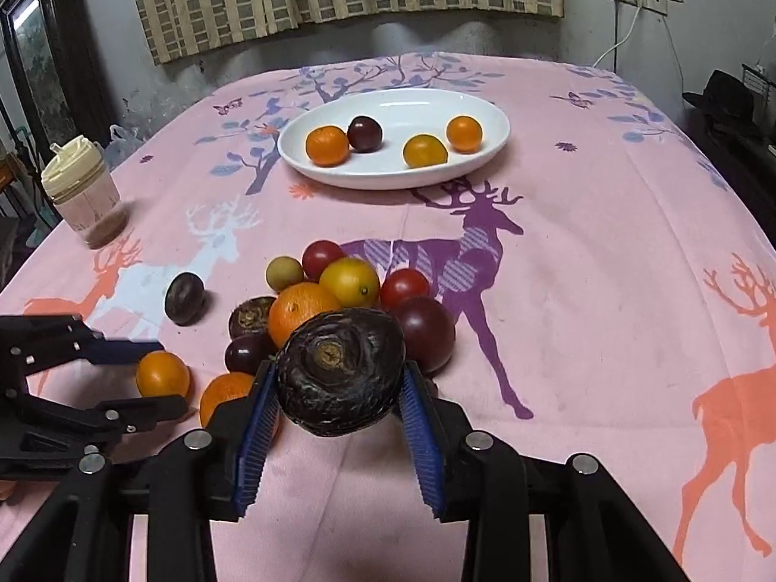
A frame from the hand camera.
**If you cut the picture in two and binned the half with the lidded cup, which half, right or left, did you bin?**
left

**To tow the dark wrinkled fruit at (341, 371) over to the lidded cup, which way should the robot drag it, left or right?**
left

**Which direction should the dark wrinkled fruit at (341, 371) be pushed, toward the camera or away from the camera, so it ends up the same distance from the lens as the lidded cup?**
away from the camera

